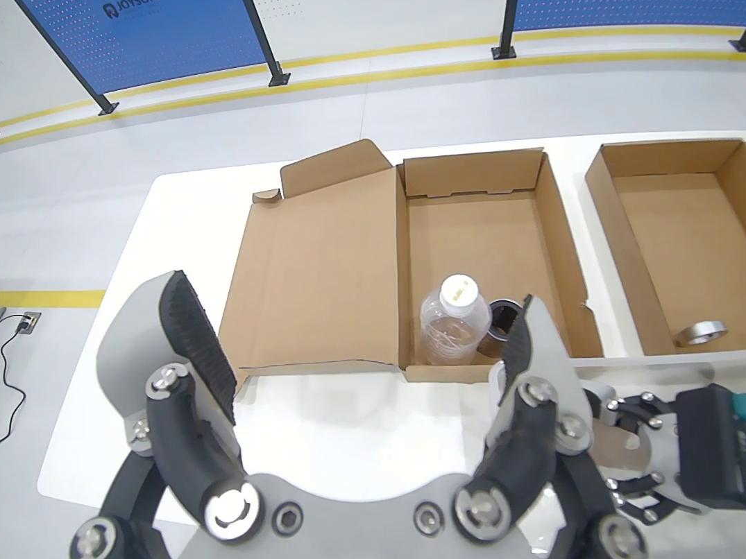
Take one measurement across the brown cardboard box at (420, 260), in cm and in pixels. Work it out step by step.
Actual size ≈ 49.1 cm
Endpoints: (237, 260), (578, 261)
Size in pixels = √((578 - 237)² + (261 - 260)²) = 341 px
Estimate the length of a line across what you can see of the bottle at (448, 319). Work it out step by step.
Actual size ≈ 6.6 cm
Endpoints: (421, 321), (491, 317)
Size in pixels = √((491 - 421)² + (321 - 317)²) = 70 px
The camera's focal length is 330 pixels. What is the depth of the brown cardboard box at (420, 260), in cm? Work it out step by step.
Distance = focal length · actual size / size in pixels = 330 · 49.1 / 341 = 47.5 cm
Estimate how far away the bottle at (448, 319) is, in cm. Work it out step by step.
Distance = focal length · actual size / size in pixels = 330 · 6.6 / 70 = 31.1 cm
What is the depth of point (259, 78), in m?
2.30
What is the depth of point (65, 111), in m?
2.56
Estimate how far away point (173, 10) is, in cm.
192.2
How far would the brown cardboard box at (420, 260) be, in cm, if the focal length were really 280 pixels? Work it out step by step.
Distance = focal length · actual size / size in pixels = 280 · 49.1 / 341 = 40.3 cm
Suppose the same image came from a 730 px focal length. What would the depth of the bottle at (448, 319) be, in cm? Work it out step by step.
Distance = focal length · actual size / size in pixels = 730 · 6.6 / 70 = 68.8 cm
